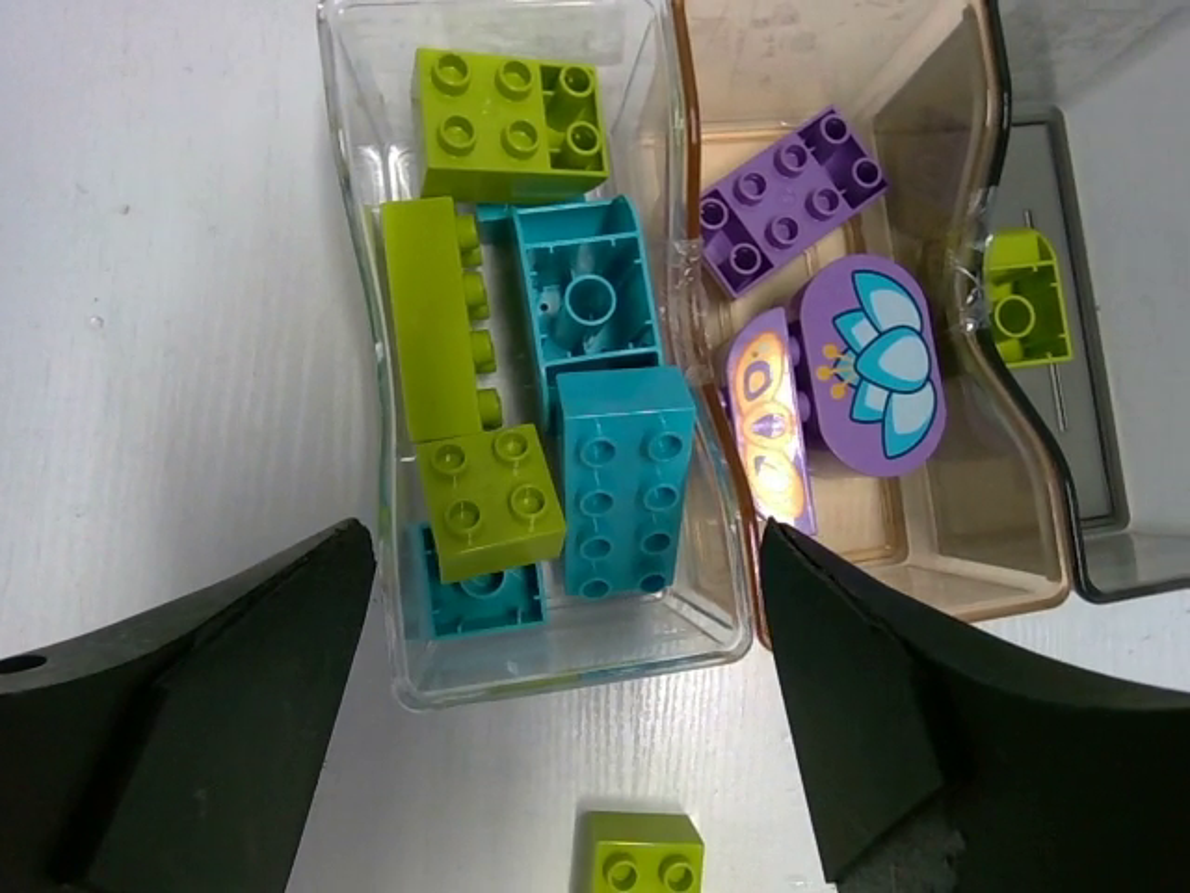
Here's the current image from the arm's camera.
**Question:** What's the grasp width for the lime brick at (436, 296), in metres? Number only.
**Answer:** 0.026

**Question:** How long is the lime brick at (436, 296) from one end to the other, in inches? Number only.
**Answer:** 2.4

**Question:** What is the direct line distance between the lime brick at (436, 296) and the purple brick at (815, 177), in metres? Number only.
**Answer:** 0.119

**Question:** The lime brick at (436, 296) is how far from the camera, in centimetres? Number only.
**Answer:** 18.8

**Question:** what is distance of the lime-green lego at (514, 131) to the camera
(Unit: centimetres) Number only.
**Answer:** 18.4

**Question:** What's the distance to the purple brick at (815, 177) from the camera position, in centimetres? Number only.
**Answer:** 21.7

